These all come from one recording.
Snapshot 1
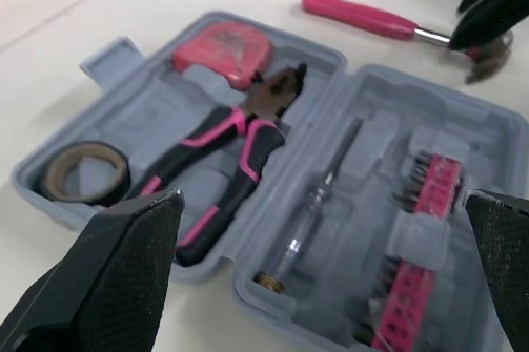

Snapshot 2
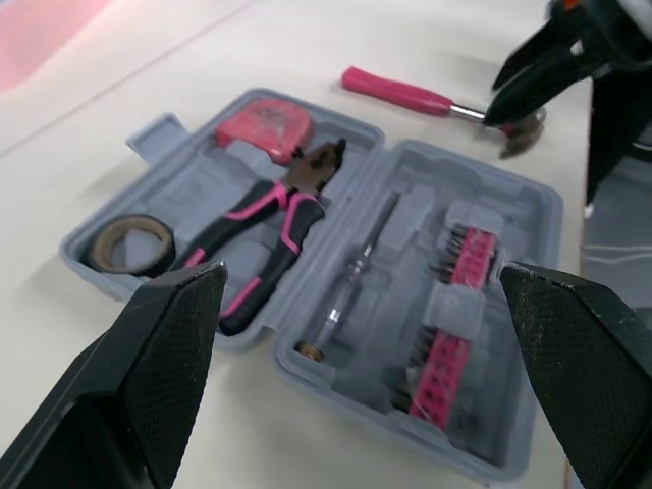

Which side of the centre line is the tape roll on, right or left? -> Left.
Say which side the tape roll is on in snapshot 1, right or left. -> Left.
